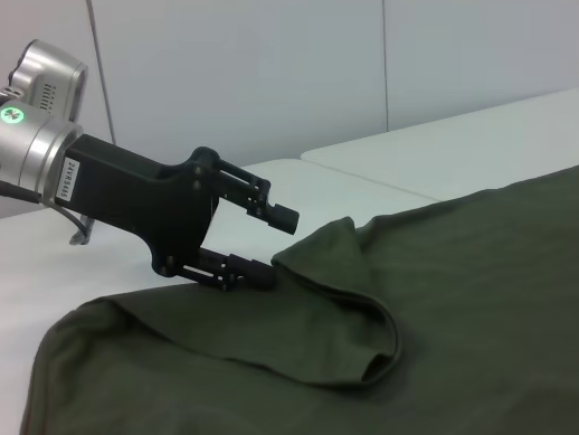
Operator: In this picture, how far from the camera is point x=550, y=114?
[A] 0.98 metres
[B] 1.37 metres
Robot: [A] 0.98 metres
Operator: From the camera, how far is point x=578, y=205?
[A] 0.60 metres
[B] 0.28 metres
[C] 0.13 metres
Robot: [A] 0.60 metres
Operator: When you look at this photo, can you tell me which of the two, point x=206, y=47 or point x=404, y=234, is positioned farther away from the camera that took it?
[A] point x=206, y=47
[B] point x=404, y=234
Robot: [A] point x=206, y=47
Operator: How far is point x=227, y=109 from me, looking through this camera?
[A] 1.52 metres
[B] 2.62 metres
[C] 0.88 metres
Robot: [C] 0.88 metres
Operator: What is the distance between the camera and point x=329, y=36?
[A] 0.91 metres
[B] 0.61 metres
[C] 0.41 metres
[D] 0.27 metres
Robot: [A] 0.91 metres
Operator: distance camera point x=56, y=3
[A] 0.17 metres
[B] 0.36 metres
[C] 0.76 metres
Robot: [C] 0.76 metres
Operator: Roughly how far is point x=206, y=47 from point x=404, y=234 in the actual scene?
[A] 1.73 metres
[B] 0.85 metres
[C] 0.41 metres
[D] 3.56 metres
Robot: [C] 0.41 metres
